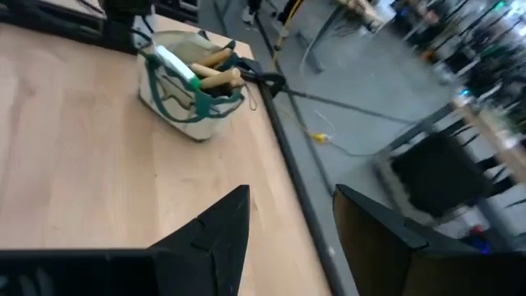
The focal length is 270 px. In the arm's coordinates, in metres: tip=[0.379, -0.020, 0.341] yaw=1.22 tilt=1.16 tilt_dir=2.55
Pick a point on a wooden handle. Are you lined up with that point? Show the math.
Wooden handle: at (216, 57)
Spot straight below the gripper: below the image
Error right in the image ≈ -0.015 m
Error up in the image ≈ 0.390 m
Image right, in the arm's axes = (cos(yaw), sin(yaw)) = (cos(1.22), sin(1.22)) = (0.344, 0.939)
Image up, in the arm's axes = (-sin(yaw), cos(yaw)) = (-0.939, 0.344)
Move = error right × image right + error up × image up = -0.015 × (0.344, 0.939) + 0.390 × (-0.939, 0.344) = (-0.371, 0.120) m
Target = tip + move = (0.379, -0.020) + (-0.371, 0.120) = (0.008, 0.100) m
Length of the move = √((-0.371)² + 0.120²) = 0.390 m
Lined up (within 0.02 m)? 0.390 ≥ 0.02, so no
